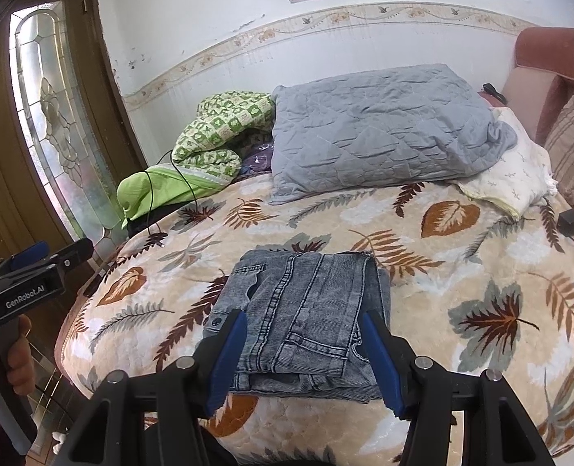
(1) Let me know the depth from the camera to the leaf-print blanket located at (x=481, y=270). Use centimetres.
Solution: That's 27.6 centimetres.
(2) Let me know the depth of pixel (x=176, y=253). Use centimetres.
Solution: That's 58.5 centimetres.
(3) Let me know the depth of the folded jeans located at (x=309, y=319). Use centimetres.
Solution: That's 27.2 centimetres.
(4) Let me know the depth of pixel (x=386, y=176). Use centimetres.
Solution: That's 55.5 centimetres.
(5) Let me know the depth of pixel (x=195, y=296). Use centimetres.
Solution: That's 42.9 centimetres.
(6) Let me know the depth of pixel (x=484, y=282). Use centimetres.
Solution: That's 26.5 centimetres.
